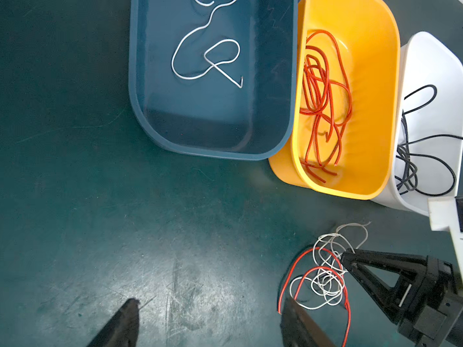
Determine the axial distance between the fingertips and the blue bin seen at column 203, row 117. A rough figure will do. 203mm
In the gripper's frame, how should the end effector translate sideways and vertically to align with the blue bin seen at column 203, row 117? left by 8mm, then up by 43mm
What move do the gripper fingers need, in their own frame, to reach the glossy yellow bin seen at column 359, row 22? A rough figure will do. right by 208mm, then up by 145mm, then forward by 305mm
